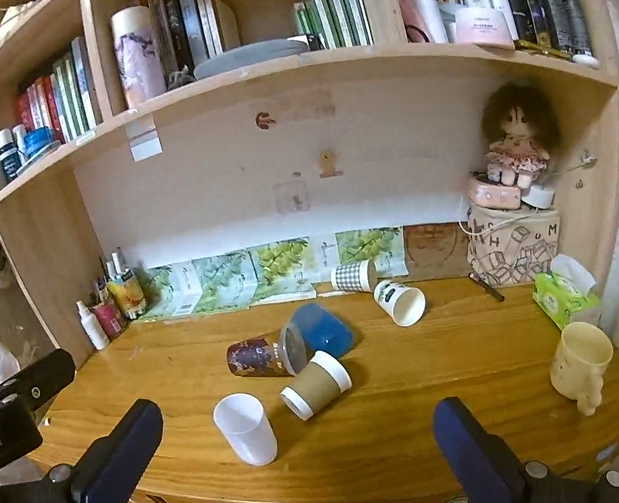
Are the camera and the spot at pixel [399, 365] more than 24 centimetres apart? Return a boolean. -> True
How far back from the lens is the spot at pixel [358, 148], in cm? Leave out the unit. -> 66.5
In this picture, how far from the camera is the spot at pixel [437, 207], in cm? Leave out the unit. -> 70.3
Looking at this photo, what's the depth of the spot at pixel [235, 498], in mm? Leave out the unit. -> 307
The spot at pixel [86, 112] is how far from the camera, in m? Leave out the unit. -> 0.477
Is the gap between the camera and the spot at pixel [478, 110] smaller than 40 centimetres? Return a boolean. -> False
